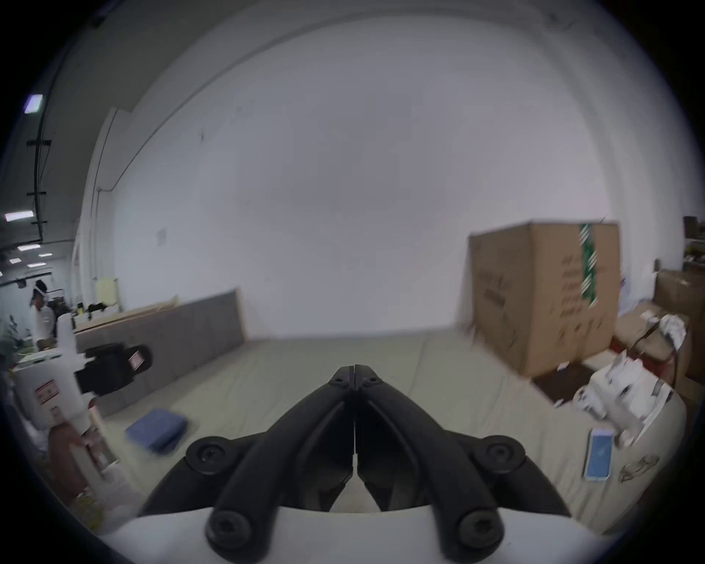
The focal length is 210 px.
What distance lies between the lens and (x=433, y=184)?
1.019 m

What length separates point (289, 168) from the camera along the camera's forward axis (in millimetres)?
1175

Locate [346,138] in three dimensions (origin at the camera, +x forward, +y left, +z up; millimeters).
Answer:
(1072, 34, 869)

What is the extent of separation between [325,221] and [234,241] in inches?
28.04

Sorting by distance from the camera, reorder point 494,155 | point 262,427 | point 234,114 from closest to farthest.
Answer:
point 262,427 < point 494,155 < point 234,114

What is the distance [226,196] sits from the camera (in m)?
1.301

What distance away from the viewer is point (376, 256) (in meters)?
1.150

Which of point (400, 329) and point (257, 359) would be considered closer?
point (257, 359)

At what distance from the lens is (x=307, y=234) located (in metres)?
1.214

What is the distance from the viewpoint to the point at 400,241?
1.111 m

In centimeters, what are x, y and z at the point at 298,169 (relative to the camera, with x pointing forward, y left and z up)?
(116.4, 33.9, 71.1)

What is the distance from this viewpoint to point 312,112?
3.545ft

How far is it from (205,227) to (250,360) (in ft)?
3.758

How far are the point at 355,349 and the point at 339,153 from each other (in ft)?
3.669

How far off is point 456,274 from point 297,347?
995mm

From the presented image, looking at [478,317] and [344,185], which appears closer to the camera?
[478,317]

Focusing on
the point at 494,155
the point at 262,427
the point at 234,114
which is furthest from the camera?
the point at 234,114

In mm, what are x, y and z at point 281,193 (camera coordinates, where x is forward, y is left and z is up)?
(1210, 452, 568)

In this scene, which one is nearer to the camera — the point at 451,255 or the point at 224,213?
the point at 451,255

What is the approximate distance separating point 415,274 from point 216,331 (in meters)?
1.219

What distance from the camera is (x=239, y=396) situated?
2.161 ft

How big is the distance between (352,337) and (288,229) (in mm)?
768

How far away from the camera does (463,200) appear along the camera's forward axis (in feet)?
3.274
